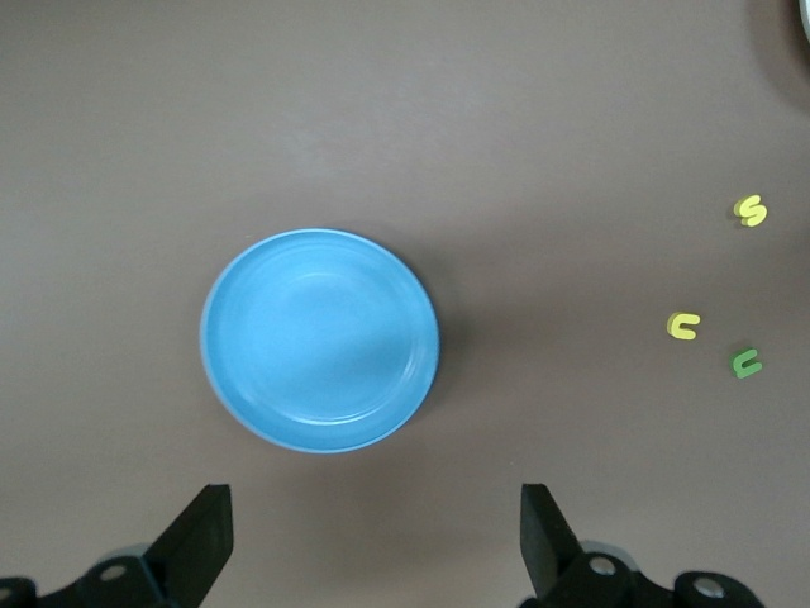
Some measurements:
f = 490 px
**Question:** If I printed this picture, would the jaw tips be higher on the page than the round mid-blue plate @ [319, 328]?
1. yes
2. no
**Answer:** 2

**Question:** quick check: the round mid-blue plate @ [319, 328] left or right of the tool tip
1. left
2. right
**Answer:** 1

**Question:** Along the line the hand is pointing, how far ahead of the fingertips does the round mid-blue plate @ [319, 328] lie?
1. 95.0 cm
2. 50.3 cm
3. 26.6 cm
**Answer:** 3

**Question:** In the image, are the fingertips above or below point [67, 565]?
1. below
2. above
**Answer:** 2

